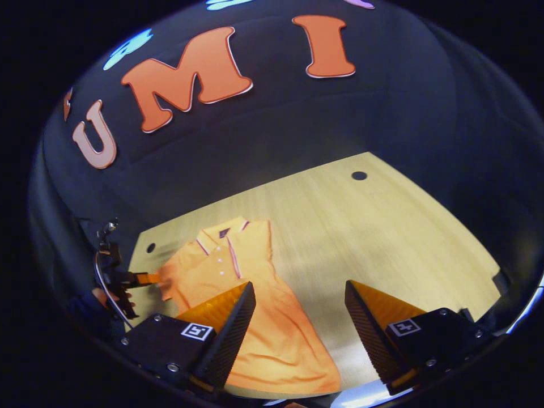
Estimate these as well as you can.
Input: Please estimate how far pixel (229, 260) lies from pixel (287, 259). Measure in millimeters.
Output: 147 millimetres
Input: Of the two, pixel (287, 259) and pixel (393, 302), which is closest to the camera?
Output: pixel (393, 302)
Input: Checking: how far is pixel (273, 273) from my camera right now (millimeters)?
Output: 360 millimetres
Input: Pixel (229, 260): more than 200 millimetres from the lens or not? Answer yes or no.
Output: yes
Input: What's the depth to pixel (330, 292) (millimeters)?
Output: 290 millimetres
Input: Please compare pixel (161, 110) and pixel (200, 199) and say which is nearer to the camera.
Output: pixel (161, 110)
